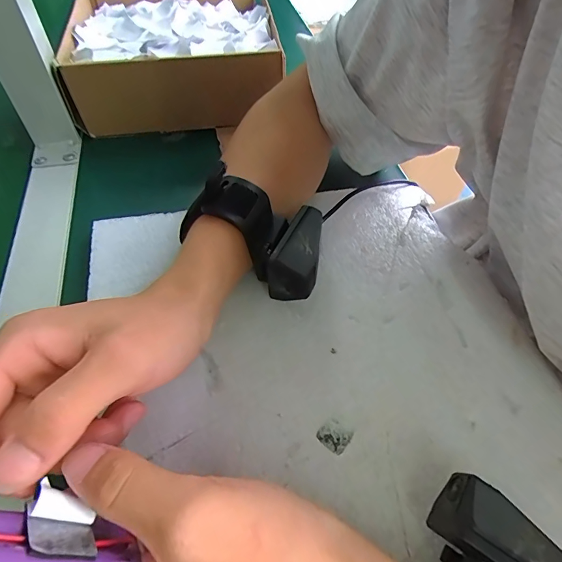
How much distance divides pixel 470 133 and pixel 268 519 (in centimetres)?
23.8

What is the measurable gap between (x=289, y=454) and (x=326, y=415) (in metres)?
0.031

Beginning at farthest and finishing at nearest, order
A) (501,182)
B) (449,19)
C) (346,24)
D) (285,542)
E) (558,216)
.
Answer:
(346,24)
(501,182)
(449,19)
(558,216)
(285,542)

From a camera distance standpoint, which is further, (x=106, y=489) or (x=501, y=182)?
(x=501, y=182)

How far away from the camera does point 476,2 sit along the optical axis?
0.203 meters

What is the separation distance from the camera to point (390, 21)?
0.237m

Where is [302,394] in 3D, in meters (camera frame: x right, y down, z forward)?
(0.013, 0.067, 0.231)

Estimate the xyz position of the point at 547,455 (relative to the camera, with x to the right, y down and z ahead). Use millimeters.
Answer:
(146, 95, 213)

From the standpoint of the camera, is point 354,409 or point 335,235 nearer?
point 354,409

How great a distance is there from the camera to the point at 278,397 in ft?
0.752

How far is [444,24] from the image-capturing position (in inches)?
8.68

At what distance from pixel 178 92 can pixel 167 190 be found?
92mm

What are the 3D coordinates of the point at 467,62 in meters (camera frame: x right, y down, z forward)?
(0.106, -0.125, 0.218)

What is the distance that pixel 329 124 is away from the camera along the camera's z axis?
0.975ft

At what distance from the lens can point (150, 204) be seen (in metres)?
0.364

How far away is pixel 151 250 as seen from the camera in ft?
0.942

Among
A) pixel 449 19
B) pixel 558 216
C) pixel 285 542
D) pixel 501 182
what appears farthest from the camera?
pixel 501 182

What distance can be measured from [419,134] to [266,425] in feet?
0.743

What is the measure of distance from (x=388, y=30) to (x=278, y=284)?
0.175m

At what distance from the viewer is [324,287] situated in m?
0.273

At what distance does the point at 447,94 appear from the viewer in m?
0.235

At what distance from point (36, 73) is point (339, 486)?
1.524 ft

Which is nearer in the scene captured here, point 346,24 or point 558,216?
point 558,216
